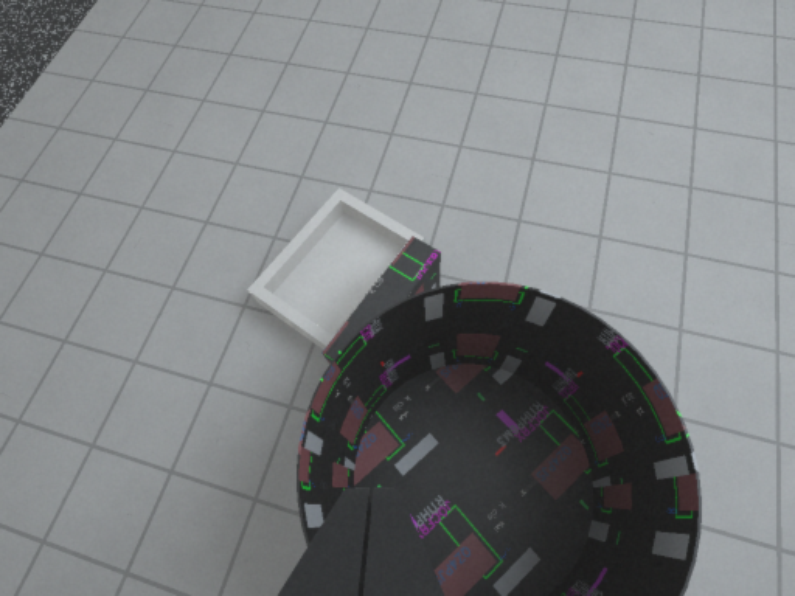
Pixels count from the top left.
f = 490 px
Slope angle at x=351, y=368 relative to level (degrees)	89 degrees
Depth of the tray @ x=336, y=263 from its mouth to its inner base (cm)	1.5 cm
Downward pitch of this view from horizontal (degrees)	66 degrees
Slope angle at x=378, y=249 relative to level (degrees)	0 degrees
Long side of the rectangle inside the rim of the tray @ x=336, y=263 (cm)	7.8 cm
